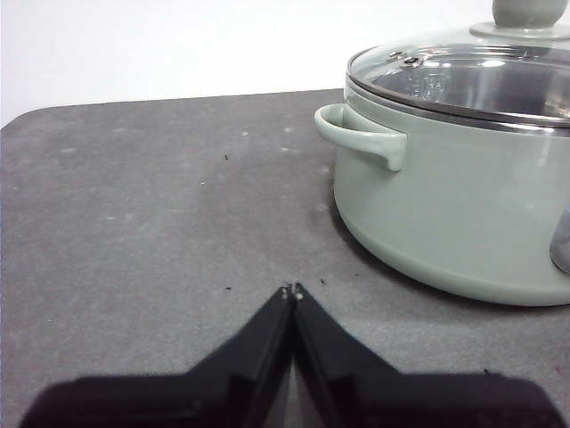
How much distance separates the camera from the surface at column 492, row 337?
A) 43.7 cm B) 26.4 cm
B
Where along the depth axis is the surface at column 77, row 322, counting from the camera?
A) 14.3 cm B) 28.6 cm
B
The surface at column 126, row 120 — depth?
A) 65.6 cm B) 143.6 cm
A
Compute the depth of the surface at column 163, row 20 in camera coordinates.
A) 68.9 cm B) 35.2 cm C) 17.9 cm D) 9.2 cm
A
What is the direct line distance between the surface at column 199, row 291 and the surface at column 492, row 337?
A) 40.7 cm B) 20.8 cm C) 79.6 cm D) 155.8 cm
B
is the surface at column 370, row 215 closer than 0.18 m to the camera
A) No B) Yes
A
